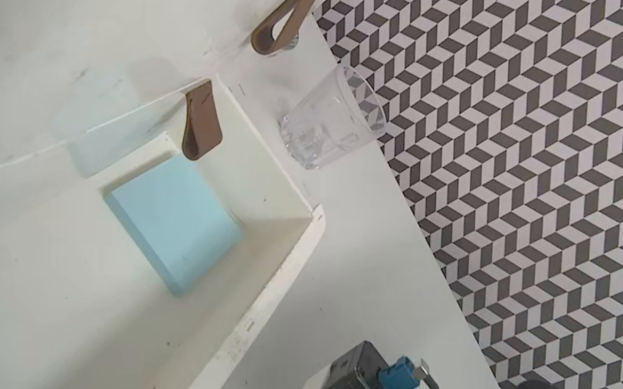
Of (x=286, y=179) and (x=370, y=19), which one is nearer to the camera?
(x=286, y=179)

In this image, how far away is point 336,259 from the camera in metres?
0.552

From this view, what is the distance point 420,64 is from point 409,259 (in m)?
0.285

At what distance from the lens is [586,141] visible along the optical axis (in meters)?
0.681

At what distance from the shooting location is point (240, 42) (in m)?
0.237

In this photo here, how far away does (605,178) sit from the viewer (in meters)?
0.679

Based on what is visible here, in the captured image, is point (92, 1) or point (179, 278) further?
point (179, 278)

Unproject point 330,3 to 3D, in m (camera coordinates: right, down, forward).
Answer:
(0.038, -0.298, 0.832)

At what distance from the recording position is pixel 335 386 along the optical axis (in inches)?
10.22

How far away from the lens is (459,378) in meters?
0.643

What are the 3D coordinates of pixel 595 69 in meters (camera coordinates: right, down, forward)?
(0.379, -0.158, 0.659)

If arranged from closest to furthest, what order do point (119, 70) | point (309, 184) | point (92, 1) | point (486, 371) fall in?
point (92, 1) < point (119, 70) < point (309, 184) < point (486, 371)

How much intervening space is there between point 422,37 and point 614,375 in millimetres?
524

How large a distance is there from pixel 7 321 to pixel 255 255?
0.161 metres

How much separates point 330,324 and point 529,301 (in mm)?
402

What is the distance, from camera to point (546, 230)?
0.729 m

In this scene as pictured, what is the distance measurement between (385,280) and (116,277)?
0.348m

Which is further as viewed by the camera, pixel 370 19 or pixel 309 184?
pixel 370 19

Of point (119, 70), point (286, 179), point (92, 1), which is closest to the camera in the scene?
point (92, 1)

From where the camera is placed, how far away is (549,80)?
69.1 cm

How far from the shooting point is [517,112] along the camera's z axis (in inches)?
28.34

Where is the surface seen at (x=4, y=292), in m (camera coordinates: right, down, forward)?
(-0.163, 0.048, 0.286)

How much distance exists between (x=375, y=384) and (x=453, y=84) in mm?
581
